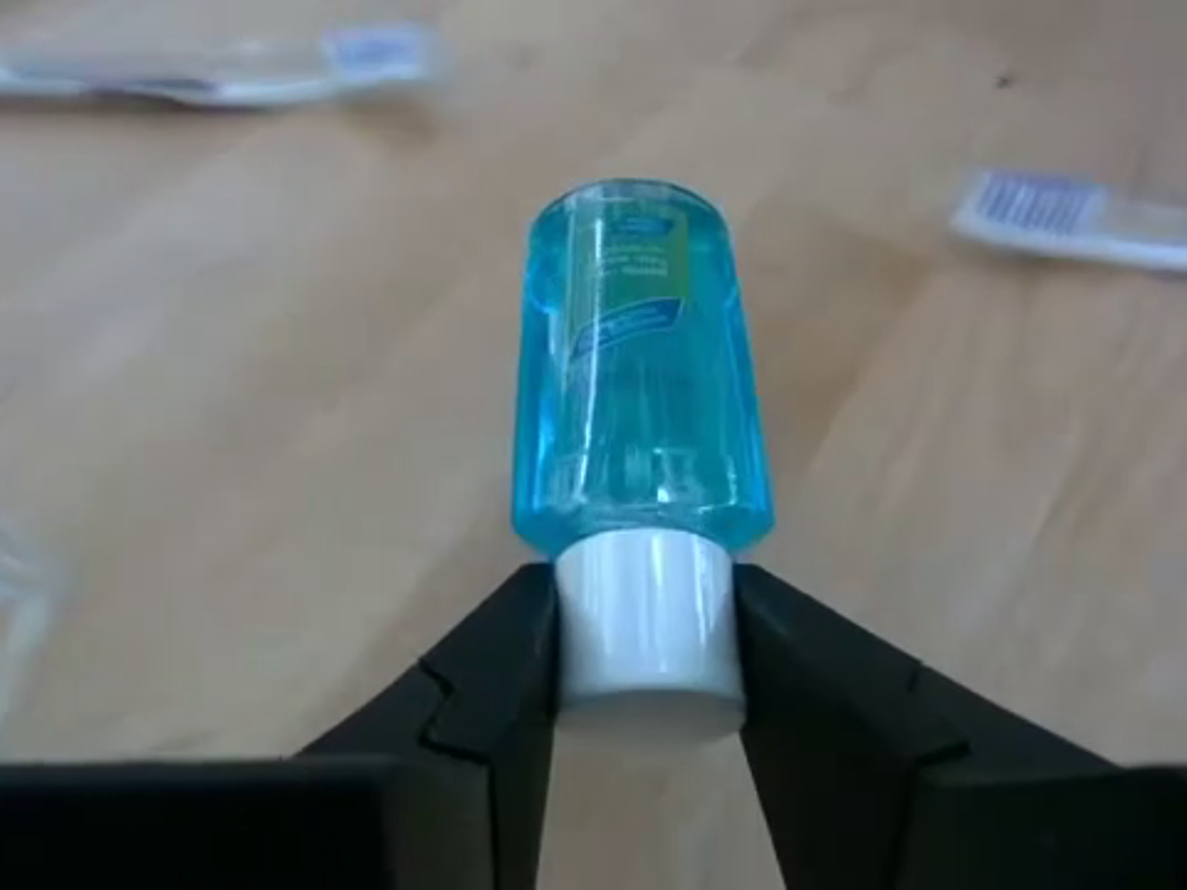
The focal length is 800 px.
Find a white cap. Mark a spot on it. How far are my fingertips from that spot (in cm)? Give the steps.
Where the fingertips would meet: at (639, 593), depth: about 11.0 cm
White cap: at (649, 651), depth: about 8.8 cm
Forward = object depth - fingertip depth = 8.8 - 11.0 = -2.2 cm
Right of the fingertips: about -0.1 cm
Down from the fingertips: about 0.3 cm
Distance = sqrt(forward^2 + right^2 + down^2) = sqrt((-2.2)^2 + (-0.1)^2 + 0.3^2) = 2.2 cm
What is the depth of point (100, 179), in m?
0.23
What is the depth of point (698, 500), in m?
0.10
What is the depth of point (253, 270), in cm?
20.5
